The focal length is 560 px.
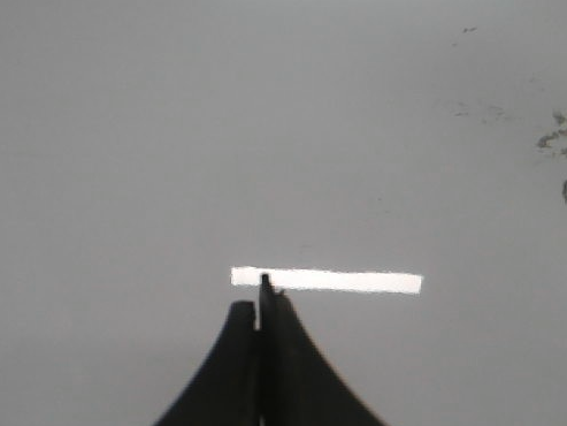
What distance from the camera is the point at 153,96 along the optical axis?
363 mm

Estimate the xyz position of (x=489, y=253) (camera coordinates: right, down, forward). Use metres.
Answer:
(0.121, 0.024, 0.346)

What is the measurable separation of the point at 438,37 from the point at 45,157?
0.266m

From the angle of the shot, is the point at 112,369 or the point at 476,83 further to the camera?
the point at 476,83

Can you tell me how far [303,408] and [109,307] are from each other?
28.3 cm

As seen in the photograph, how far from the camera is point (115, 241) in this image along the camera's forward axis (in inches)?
13.54

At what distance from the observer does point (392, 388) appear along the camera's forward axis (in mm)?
331

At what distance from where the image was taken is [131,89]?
0.363 meters

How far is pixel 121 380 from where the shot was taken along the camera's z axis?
1.084 ft

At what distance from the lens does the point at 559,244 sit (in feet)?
1.141

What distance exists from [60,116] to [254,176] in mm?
132

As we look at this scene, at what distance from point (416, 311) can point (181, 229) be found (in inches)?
5.82

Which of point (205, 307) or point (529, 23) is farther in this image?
point (529, 23)

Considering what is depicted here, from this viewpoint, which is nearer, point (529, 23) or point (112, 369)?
point (112, 369)

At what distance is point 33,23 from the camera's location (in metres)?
0.371

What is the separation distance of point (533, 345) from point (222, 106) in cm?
23.2

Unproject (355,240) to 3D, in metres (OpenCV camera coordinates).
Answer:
(0.044, 0.016, 0.346)

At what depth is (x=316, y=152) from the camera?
35.6 cm

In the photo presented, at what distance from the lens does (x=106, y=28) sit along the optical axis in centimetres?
37.2

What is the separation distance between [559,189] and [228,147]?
20.3 cm

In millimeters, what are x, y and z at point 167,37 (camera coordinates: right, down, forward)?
(-78, -117, 371)
